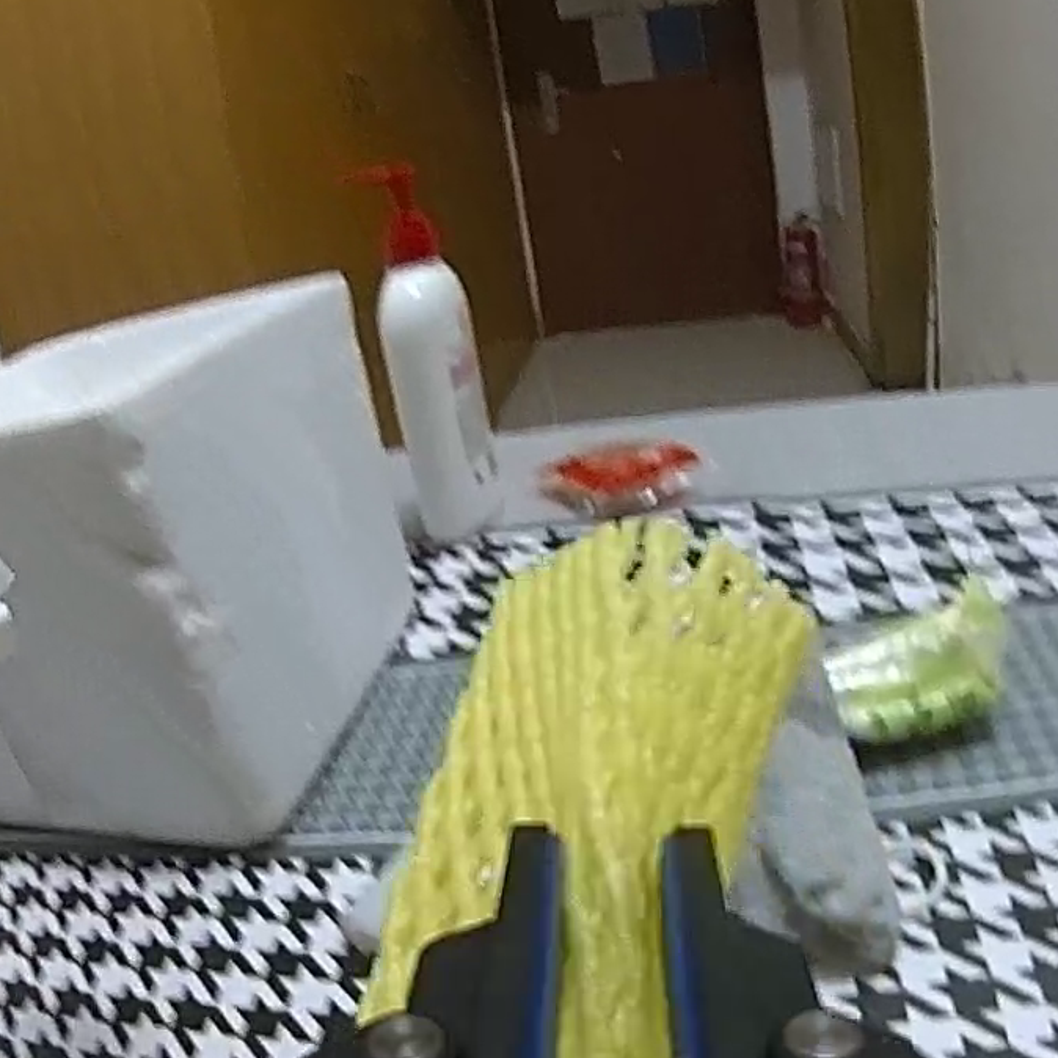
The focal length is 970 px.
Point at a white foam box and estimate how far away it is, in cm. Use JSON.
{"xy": [168, 622], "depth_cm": 26.6}
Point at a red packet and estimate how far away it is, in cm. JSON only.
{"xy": [623, 476], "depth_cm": 50.4}
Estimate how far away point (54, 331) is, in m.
1.496
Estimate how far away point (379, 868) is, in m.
0.300
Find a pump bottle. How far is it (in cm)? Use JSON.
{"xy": [435, 394], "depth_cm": 47.0}
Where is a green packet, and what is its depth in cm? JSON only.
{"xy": [922, 677], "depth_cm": 30.6}
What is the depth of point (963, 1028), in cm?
21.7
